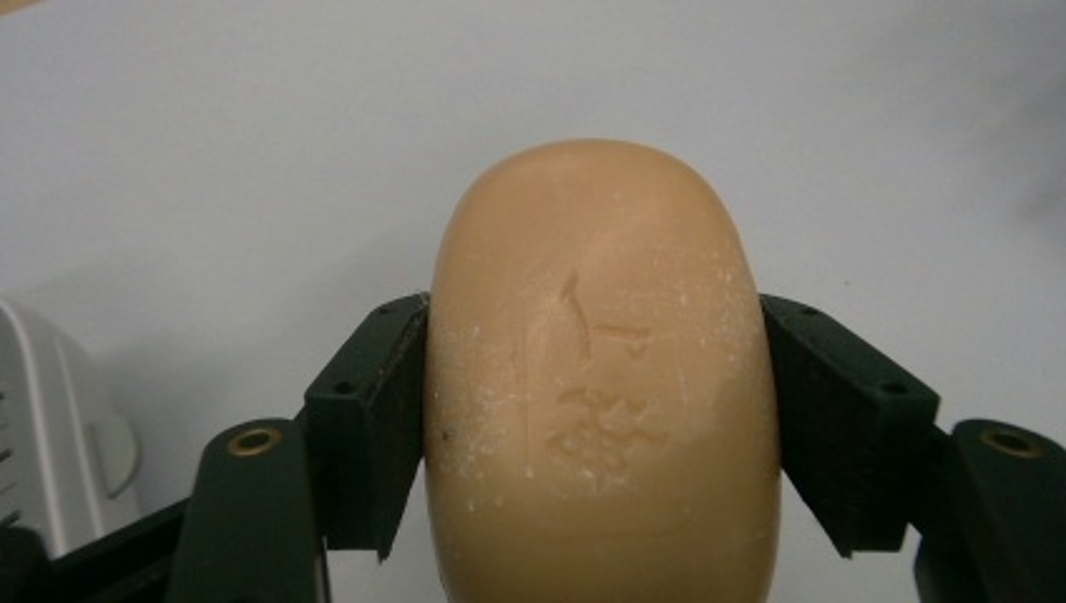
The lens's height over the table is 173 mm.
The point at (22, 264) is 0 mm above the table.
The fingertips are 68 mm off the table.
